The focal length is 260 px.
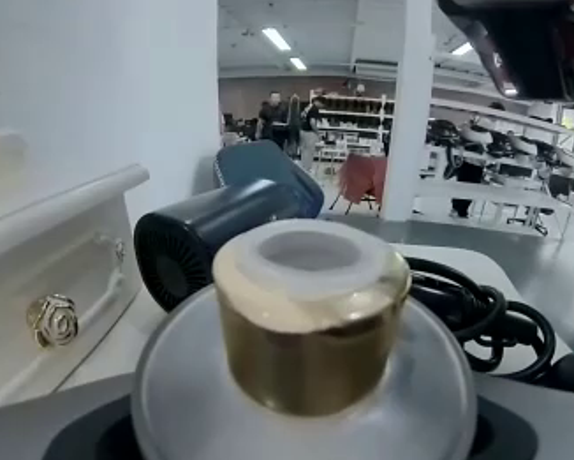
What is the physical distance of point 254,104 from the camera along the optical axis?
428.2 cm

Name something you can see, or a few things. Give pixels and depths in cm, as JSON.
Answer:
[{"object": "small container", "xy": [309, 383], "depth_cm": 6.7}]

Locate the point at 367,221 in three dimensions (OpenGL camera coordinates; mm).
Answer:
(842, 96, -2716)

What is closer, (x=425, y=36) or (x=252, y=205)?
(x=252, y=205)

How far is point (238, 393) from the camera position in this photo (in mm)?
73

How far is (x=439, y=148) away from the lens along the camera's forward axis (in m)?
2.581

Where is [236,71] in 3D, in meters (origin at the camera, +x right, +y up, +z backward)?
(-0.861, 2.703, -4.127)

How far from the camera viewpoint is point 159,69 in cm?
38.5

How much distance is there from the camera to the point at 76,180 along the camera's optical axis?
0.861 ft

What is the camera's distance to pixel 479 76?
3378 mm

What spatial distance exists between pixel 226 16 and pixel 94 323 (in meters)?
4.523

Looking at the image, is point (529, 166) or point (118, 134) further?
point (529, 166)

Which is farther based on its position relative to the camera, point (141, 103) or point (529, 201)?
point (529, 201)

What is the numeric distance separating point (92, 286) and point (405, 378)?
0.161 meters

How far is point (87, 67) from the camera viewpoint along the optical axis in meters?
0.247

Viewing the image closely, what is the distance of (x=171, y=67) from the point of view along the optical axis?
0.416 m

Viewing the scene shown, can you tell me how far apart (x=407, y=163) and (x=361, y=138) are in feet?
7.109

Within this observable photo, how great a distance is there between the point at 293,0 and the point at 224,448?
4230 mm
